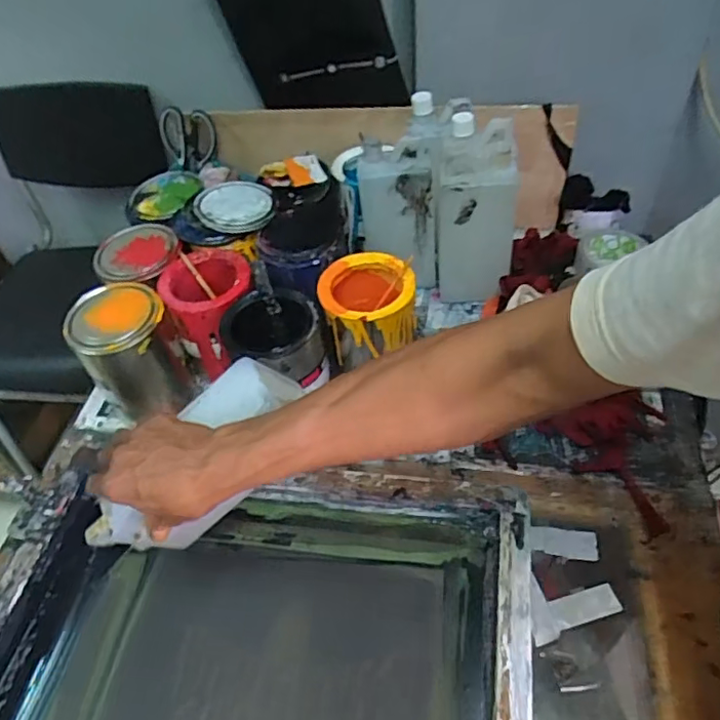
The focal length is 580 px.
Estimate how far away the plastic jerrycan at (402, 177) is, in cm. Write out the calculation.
Opposite edges: (423, 91), (422, 288)
Actual size: about 28.1 cm
Apparent size = sqrt((423 - 422)^2 + (288 - 91)^2) = 197 px
Distance from the camera = focal length * actual size / apparent size = 580 * 28.1 / 197 = 82.7 cm
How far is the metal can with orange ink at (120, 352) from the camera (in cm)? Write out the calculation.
Opposite edges: (101, 285), (148, 417)
Actual size: about 17.2 cm
Apparent size = sqrt((148 - 101)^2 + (417 - 285)^2) = 140 px
Distance from the camera = focal length * actual size / apparent size = 580 * 17.2 / 140 = 71.3 cm
